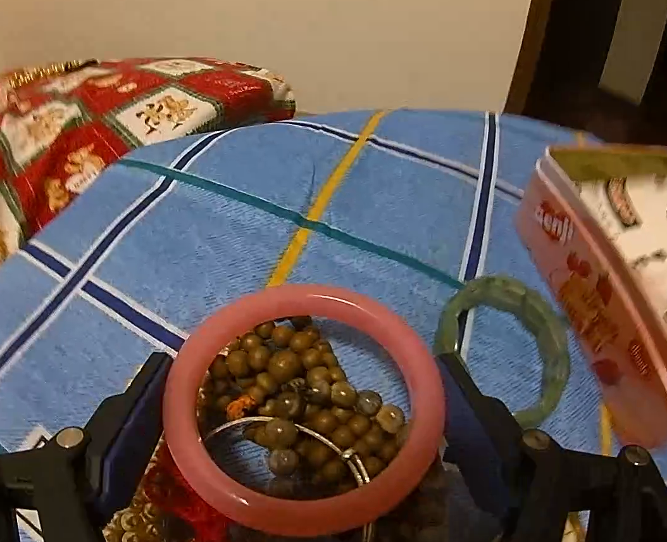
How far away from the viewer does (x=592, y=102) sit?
88.46 inches

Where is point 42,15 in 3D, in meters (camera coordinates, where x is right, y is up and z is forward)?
(-1.265, 1.129, 1.075)

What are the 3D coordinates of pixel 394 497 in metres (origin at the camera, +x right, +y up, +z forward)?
(0.016, -0.056, 0.085)

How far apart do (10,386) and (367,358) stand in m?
0.140

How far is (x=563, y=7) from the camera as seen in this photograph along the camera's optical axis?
6.044ft

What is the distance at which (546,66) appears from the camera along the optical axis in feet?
7.221

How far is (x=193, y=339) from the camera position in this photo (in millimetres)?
110

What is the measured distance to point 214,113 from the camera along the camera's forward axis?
0.297 metres

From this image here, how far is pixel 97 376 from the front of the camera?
12.1 cm

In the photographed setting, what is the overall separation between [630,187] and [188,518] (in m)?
0.298

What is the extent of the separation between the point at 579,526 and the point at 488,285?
109mm

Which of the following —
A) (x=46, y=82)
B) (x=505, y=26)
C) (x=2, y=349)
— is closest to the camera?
(x=2, y=349)

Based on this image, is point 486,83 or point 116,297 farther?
point 486,83

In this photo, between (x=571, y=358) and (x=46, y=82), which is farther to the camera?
(x=46, y=82)

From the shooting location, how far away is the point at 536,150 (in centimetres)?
24.4

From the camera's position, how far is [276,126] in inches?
8.87

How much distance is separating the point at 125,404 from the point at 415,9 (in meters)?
1.219
